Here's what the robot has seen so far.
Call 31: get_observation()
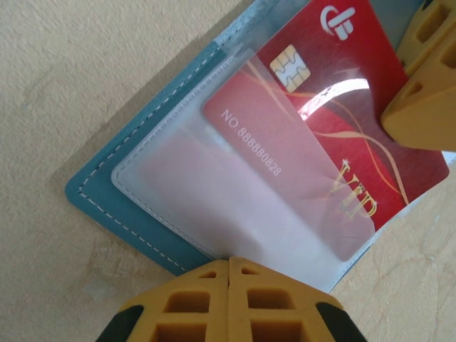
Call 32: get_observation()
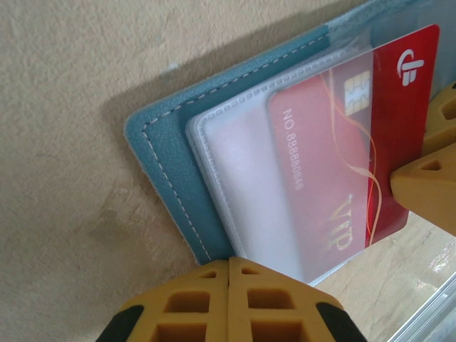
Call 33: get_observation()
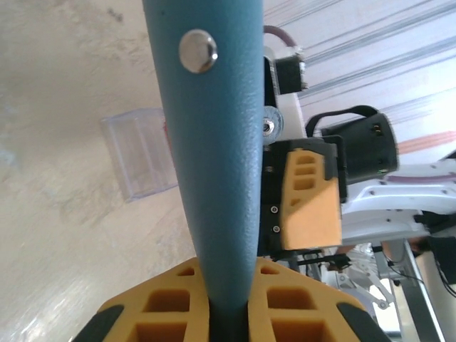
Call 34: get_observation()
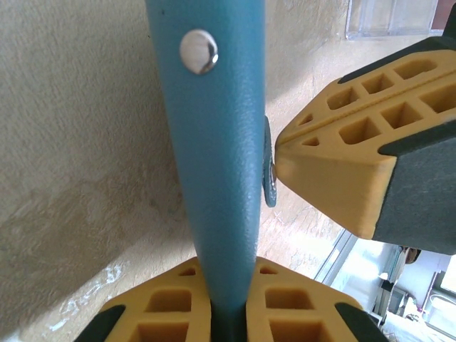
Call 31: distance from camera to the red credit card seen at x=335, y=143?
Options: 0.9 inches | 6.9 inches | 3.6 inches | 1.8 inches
3.6 inches
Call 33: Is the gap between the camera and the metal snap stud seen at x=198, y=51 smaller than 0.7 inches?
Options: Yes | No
No
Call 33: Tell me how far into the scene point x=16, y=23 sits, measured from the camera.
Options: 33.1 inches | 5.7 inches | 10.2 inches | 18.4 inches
10.2 inches
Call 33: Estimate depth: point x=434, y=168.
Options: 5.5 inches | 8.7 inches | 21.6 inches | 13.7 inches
13.7 inches
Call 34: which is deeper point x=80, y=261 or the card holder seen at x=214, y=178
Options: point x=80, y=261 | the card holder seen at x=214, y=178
point x=80, y=261
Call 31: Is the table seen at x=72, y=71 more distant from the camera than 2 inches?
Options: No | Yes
Yes
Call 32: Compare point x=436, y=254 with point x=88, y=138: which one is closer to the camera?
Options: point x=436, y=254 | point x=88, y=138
point x=88, y=138
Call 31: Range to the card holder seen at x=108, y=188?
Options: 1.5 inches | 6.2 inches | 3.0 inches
3.0 inches
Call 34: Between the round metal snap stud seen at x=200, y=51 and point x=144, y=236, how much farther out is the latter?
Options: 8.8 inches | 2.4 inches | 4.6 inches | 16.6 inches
2.4 inches
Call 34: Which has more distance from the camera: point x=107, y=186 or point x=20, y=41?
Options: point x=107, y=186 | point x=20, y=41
point x=107, y=186
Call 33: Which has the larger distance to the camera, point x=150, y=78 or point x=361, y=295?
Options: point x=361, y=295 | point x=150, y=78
point x=361, y=295
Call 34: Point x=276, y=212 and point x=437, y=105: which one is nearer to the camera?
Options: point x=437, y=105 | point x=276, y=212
point x=437, y=105
